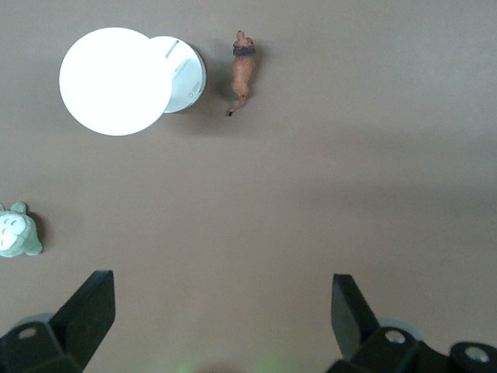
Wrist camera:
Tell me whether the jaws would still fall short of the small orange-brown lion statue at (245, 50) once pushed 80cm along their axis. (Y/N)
N
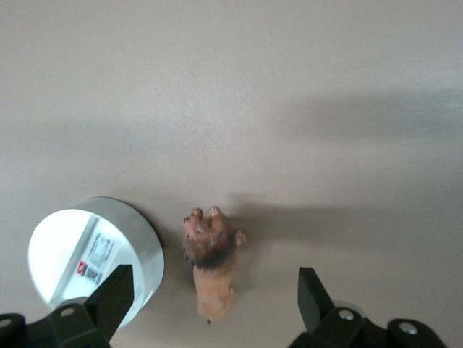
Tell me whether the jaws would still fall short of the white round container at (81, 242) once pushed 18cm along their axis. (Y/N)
N
